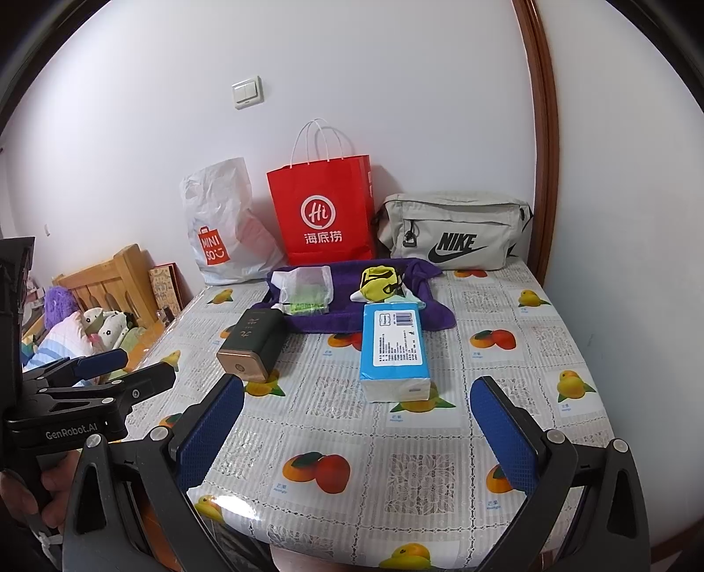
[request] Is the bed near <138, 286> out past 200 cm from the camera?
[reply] no
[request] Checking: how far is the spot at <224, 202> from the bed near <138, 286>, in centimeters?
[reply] 67.4 cm
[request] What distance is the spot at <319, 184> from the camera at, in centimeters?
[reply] 57.8 cm
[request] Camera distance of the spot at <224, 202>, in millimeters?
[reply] 558 mm
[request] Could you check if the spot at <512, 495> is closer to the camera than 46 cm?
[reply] yes
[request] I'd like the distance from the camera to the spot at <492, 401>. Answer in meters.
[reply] 0.090 m
